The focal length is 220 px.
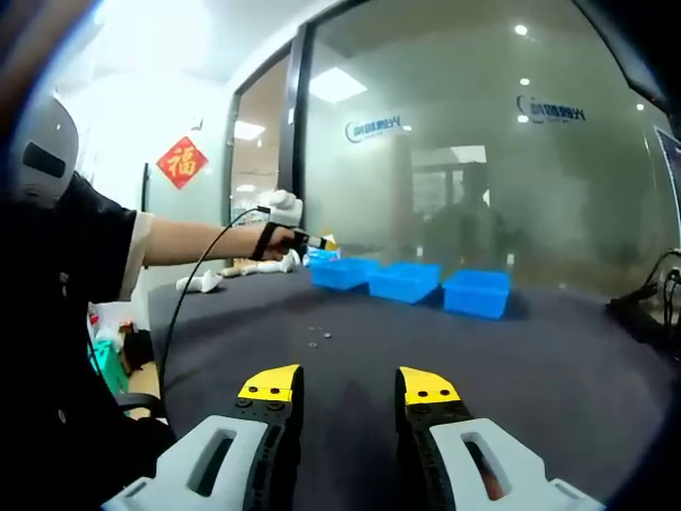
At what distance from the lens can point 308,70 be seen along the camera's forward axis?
34.88 inches

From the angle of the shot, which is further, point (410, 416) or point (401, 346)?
point (401, 346)

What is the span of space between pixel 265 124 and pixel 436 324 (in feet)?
5.386

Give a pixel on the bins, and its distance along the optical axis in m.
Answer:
[342,272], 0.517 m

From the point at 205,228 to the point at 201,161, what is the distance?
5.255 feet

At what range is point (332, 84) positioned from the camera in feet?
2.649

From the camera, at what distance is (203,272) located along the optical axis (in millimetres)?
1542

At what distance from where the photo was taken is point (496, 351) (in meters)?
0.223

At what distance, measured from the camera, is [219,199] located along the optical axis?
5.177ft

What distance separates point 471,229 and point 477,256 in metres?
0.079

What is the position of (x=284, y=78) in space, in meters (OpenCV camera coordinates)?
(-0.460, -1.288, 1.128)

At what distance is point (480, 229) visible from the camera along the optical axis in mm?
566

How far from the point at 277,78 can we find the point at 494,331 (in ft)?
6.134

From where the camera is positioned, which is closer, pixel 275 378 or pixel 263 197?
pixel 275 378

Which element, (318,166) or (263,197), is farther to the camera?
(263,197)

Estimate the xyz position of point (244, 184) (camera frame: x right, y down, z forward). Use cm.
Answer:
(-83.5, -61.5, 155.5)

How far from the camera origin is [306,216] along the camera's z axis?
1.022m

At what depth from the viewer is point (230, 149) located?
1.560m
